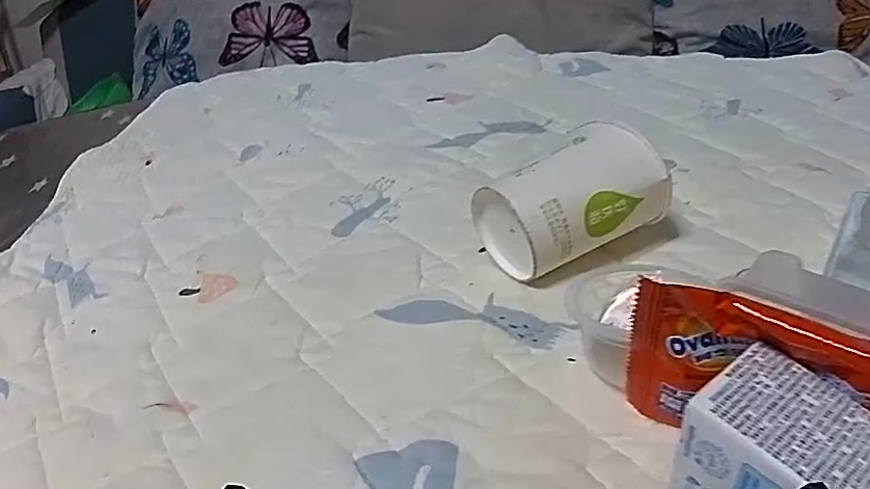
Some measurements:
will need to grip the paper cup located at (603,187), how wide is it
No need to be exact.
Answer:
Close to 0.05 m.
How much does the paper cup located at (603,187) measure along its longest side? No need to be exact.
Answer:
I make the paper cup located at (603,187) about 0.11 m.
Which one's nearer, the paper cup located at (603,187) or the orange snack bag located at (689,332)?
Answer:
The orange snack bag sits closer.
